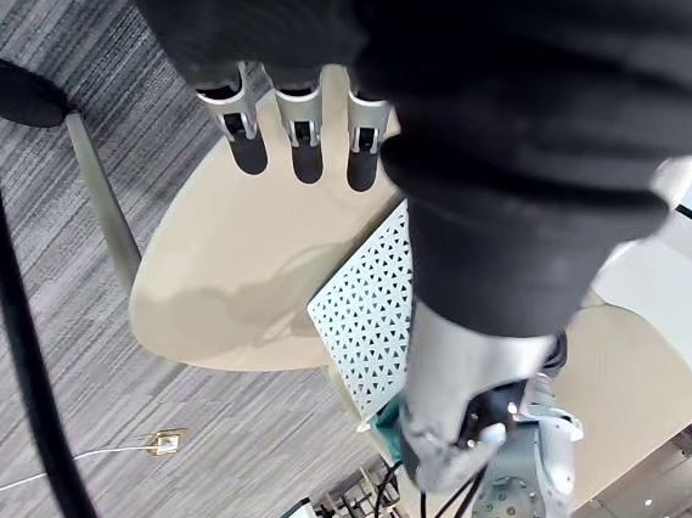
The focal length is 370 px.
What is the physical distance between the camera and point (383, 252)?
1.152ft

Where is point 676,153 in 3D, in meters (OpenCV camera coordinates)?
(0.059, -0.019, 0.064)

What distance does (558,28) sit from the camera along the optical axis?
3.9 cm

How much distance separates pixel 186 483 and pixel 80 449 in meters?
0.649

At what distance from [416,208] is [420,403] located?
0.071 meters

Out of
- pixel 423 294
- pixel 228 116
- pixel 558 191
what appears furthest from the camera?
pixel 228 116

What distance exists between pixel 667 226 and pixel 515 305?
527mm

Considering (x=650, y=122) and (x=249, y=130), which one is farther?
(x=249, y=130)

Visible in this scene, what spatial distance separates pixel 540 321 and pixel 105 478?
154.4 centimetres

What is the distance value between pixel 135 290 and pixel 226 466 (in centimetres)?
168.6

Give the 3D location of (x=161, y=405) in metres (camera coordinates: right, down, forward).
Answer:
(-0.539, 0.427, 1.081)

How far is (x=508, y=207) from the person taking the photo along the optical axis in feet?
0.163

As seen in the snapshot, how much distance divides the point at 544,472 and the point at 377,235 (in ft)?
0.766

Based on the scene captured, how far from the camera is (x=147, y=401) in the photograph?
1.042m

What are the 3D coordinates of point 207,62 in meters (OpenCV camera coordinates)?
(-0.025, -0.036, 0.066)

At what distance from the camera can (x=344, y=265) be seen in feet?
1.216

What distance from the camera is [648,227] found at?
6.9 cm

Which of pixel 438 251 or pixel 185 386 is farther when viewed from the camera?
pixel 185 386

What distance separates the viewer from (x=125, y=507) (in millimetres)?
1406

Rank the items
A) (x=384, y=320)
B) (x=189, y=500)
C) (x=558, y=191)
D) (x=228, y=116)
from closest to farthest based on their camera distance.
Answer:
1. (x=558, y=191)
2. (x=228, y=116)
3. (x=384, y=320)
4. (x=189, y=500)

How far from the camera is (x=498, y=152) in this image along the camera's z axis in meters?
0.047

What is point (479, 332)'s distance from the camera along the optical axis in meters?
0.073

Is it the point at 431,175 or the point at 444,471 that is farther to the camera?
the point at 444,471
